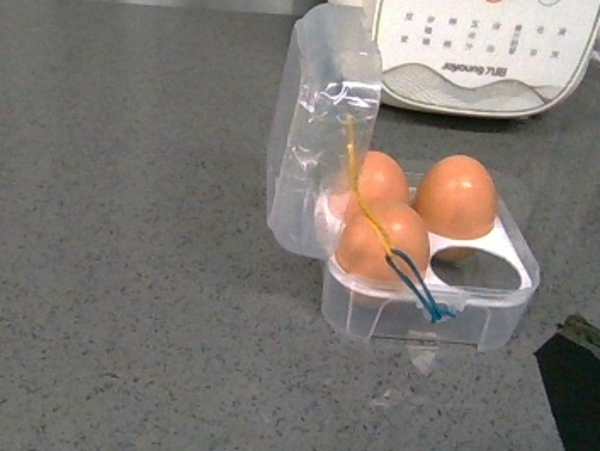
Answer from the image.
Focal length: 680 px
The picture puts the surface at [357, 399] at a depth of 12 in.
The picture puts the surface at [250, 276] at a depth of 14 in.
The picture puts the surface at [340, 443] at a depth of 11 in.
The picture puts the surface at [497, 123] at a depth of 23 in.
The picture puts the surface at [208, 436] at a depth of 11 in.
